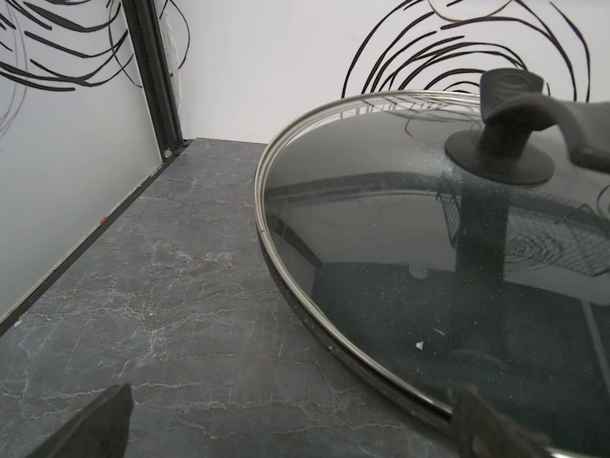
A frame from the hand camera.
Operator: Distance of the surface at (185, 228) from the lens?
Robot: around 33.2 cm
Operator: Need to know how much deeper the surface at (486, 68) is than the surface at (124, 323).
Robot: around 17.9 cm
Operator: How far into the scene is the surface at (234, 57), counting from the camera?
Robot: around 46.5 cm
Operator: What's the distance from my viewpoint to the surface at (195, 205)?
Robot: around 36.1 cm
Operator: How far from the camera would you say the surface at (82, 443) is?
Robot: around 7.5 cm
